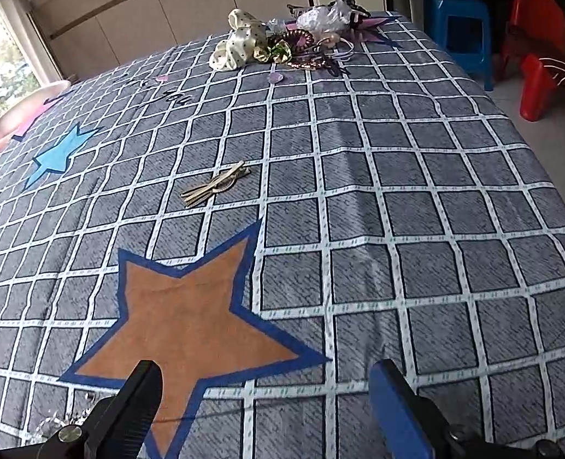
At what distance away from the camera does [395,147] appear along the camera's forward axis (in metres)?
0.244

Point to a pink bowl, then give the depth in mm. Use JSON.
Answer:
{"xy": [22, 116], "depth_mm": 1001}

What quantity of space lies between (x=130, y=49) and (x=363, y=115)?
1388mm

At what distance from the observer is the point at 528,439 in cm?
10.5

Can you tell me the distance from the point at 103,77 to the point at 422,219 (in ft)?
1.998

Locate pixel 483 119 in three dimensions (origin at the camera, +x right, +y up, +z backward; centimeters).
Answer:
(17.9, 10.5, -25.3)

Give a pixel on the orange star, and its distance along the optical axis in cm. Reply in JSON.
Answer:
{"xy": [191, 326], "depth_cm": 17.7}

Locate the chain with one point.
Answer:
(54, 422)

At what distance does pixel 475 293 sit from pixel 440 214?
0.191 feet

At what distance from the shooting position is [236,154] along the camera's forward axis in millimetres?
266

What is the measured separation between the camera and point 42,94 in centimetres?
101.1

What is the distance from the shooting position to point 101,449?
57 millimetres

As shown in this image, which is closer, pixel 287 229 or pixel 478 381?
pixel 478 381

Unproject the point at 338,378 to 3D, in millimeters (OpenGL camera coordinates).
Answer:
(27, -69, -144)

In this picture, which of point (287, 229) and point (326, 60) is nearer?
point (287, 229)

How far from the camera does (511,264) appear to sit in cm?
16.7

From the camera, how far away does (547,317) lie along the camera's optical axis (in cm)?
14.0

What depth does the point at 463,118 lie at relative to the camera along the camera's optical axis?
260 millimetres

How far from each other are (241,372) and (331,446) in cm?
5.8
